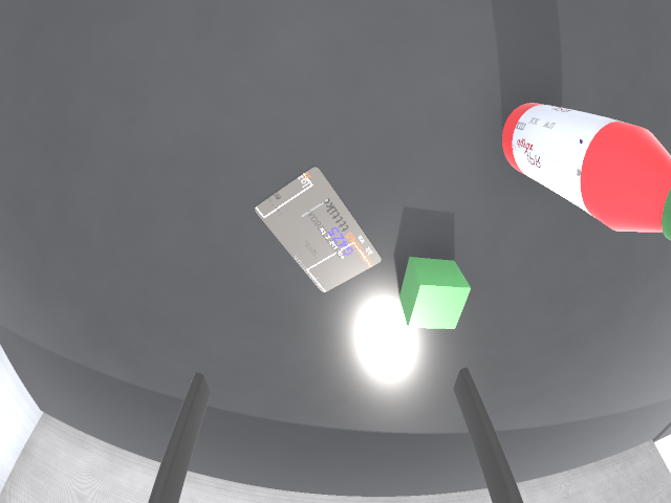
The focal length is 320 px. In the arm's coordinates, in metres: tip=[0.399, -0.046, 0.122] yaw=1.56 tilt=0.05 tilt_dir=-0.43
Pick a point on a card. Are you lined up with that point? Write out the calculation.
Card: at (318, 231)
Spot straight below the gripper: (333, 215)
Gap right in the picture ≈ -0.011 m
Gap up in the picture ≈ -0.011 m
Picture right, in the arm's axes = (cos(yaw), sin(yaw)) = (cos(1.56), sin(1.56)) = (0.011, 1.000)
Picture up, in the arm's axes = (-sin(yaw), cos(yaw)) = (-1.000, 0.011)
Move = gap right × picture right + gap up × picture up = -0.011 × (0.011, 1.000) + (-0.011) × (-1.000, 0.011) = (0.011, -0.011) m
Goal = tip + move = (0.399, -0.046) + (0.011, -0.011) = (0.410, -0.057) m
Length of the move = √(0.011² + (-0.011)²) = 0.016 m
Lined up (within 0.02 m)? 0.016 < 0.02, so yes
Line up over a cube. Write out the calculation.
Cube: at (433, 293)
Spot straight below the gripper: (333, 215)
Gap right in the picture ≈ 0.066 m
Gap up in the picture ≈ -0.040 m
Picture right, in the arm's axes = (cos(yaw), sin(yaw)) = (cos(1.56), sin(1.56)) = (0.011, 1.000)
Picture up, in the arm's axes = (-sin(yaw), cos(yaw)) = (-1.000, 0.011)
Move = gap right × picture right + gap up × picture up = 0.066 × (0.011, 1.000) + (-0.040) × (-1.000, 0.011) = (0.041, 0.066) m
Goal = tip + move = (0.399, -0.046) + (0.041, 0.066) = (0.440, 0.020) m
Length of the move = √(0.041² + 0.066²) = 0.078 m
Lined up already (within 0.02 m)? 0.078 ≥ 0.02, so no
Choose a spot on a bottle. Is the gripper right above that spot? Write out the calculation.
Bottle: at (593, 165)
Spot straight below the gripper: (333, 215)
Gap right in the picture ≈ 0.117 m
Gap up in the picture ≈ 0.066 m
Picture right, in the arm's axes = (cos(yaw), sin(yaw)) = (cos(1.56), sin(1.56)) = (0.011, 1.000)
Picture up, in the arm's axes = (-sin(yaw), cos(yaw)) = (-1.000, 0.011)
Move = gap right × picture right + gap up × picture up = 0.117 × (0.011, 1.000) + 0.066 × (-1.000, 0.011) = (-0.065, 0.118) m
Goal = tip + move = (0.399, -0.046) + (-0.065, 0.118) = (0.334, 0.072) m
Length of the move = √((-0.065)² + 0.118²) = 0.135 m
Lined up (within 0.02 m)? 0.135 ≥ 0.02, so no
